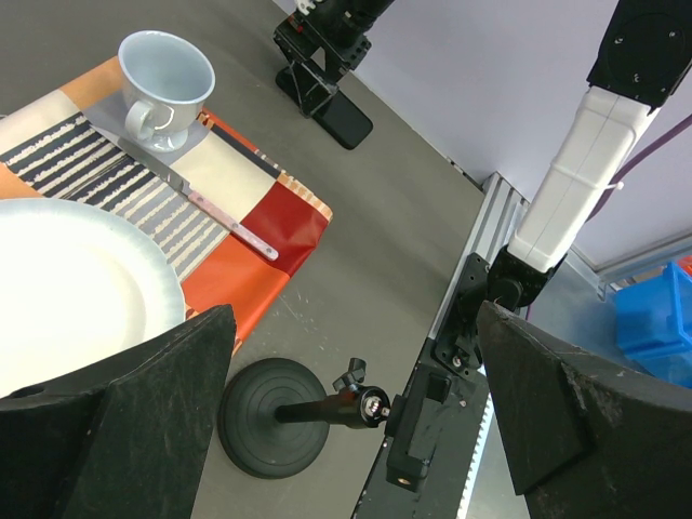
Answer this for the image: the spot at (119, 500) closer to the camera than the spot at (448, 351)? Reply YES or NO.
YES.

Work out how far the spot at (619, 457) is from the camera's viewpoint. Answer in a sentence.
The image puts the spot at (619, 457) at a depth of 6.8 centimeters.

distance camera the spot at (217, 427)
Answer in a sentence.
Seen from the camera, the spot at (217, 427) lies at a depth of 38.6 centimeters.

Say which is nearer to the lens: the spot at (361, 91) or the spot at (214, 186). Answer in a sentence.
Between the spot at (361, 91) and the spot at (214, 186), the one more in the foreground is the spot at (214, 186).

